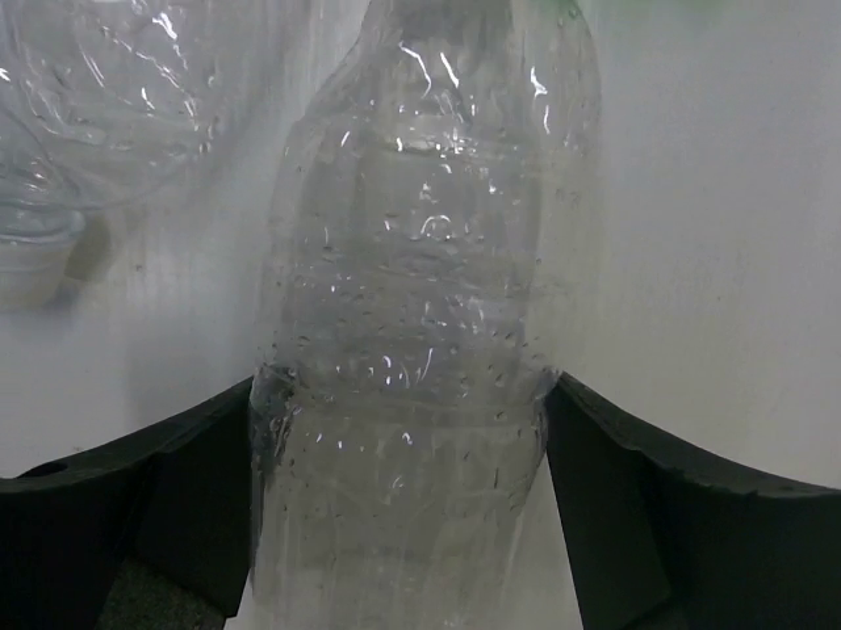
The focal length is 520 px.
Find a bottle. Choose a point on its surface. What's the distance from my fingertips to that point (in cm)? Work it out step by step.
Where the fingertips would meet: pixel (411, 377), depth: about 14.9 cm
Bottle: pixel (404, 379), depth: about 13.7 cm
Forward = object depth - fingertip depth = 13.7 - 14.9 = -1.2 cm
Right of the fingertips: about -0.2 cm
Down from the fingertips: about -0.1 cm
Total distance = sqrt(forward^2 + right^2 + down^2) = sqrt((-1.2)^2 + (-0.2)^2 + (-0.1)^2) = 1.2 cm
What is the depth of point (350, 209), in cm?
12.7
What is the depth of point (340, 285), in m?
0.13
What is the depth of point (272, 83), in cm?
13.1
